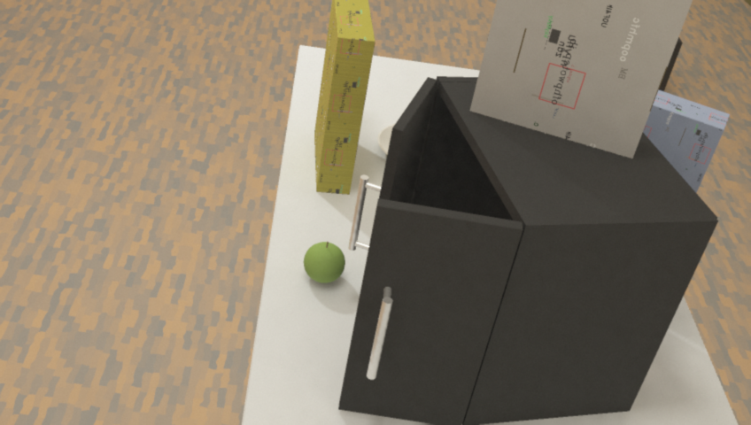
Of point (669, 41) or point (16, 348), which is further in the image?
point (16, 348)

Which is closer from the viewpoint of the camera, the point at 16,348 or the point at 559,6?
the point at 559,6

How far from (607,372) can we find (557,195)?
271 millimetres

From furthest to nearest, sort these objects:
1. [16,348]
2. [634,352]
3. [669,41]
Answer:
[16,348], [634,352], [669,41]

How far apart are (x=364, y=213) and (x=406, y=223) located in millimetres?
525

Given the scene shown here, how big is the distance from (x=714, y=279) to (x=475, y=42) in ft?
5.788

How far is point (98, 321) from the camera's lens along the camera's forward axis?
244.2cm

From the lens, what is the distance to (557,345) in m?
1.087

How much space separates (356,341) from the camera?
1056mm

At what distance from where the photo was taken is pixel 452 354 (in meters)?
1.059

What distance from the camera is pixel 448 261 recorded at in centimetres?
98.0

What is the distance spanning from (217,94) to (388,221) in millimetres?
2697

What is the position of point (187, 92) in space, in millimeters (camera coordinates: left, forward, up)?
(731, 3508, 466)

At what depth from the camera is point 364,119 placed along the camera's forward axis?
5.660 ft

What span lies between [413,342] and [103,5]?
133.39 inches

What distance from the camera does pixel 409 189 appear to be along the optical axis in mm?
1268

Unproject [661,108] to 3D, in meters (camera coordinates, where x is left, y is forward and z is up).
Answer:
(-0.400, 1.262, 0.145)

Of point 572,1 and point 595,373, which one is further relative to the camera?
point 595,373

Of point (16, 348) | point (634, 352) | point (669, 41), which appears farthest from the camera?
point (16, 348)

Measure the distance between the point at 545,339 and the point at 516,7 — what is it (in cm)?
39.3

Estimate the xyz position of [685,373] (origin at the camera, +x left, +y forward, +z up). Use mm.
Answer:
(-441, 1284, -229)

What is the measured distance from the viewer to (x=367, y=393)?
1.105 meters

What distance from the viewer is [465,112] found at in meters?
1.137
